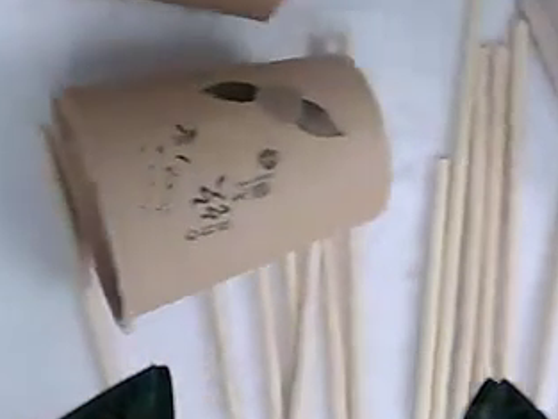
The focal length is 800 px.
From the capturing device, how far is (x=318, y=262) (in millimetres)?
287

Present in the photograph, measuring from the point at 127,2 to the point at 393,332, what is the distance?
5.85 inches

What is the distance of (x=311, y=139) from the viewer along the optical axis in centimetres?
22.4

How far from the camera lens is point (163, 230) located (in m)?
0.207

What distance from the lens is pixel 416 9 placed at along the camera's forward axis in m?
0.307

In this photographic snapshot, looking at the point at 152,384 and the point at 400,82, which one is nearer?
the point at 152,384

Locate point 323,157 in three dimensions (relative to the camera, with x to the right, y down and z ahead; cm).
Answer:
(1.2, -1.4, 22.5)

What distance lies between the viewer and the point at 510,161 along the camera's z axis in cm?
30.7

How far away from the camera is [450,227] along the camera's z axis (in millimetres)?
299

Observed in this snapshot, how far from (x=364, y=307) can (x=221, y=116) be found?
10.3 centimetres

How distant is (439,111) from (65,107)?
147 millimetres

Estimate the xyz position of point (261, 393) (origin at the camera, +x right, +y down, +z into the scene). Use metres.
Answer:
(-0.006, 0.064, 0.277)

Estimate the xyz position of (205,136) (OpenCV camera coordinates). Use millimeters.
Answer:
(-19, -19, 215)

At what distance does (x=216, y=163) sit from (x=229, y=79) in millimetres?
29

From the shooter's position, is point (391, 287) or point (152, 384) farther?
point (391, 287)

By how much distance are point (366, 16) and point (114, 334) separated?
145 millimetres

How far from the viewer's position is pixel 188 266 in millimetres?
215

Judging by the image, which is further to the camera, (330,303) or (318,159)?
(330,303)

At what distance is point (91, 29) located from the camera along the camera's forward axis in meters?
0.280

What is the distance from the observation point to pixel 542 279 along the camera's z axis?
0.304m

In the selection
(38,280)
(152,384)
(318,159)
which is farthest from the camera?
(38,280)

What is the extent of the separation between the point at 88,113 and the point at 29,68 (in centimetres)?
7.6

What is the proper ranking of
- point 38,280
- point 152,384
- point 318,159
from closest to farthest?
point 152,384, point 318,159, point 38,280
